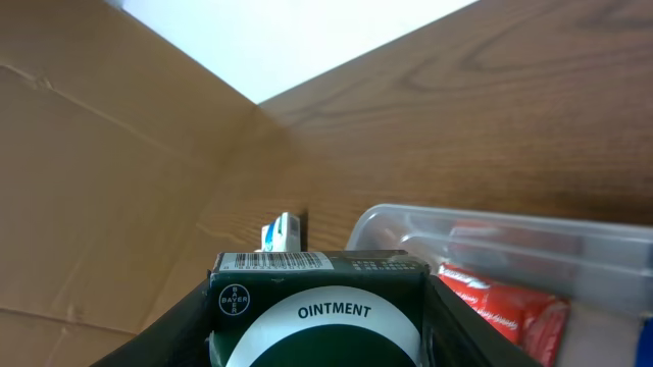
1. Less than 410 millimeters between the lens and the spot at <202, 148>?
No
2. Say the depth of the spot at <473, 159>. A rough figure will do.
288 millimeters
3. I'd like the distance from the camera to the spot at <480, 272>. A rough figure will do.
209 millimeters
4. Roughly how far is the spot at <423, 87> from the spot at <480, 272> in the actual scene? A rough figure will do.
244 millimeters
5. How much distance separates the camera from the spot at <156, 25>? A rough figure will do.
716 millimeters
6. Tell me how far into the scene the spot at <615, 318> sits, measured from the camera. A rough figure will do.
172 millimeters
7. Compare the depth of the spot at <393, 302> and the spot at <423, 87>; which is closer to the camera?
The spot at <393, 302>
